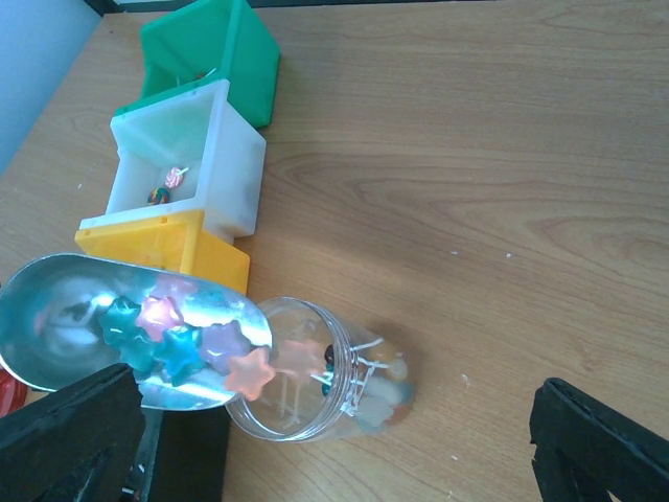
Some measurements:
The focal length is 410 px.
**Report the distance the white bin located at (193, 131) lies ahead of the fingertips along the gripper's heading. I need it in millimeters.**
339 millimetres

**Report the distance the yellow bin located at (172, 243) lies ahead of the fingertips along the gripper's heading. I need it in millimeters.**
204 millimetres

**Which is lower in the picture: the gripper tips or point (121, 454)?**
point (121, 454)

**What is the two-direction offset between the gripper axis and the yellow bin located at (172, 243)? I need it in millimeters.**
left 126 millimetres, then down 56 millimetres

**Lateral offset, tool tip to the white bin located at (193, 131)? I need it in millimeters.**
left 146 millimetres

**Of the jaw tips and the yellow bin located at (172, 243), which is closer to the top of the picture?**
the yellow bin located at (172, 243)

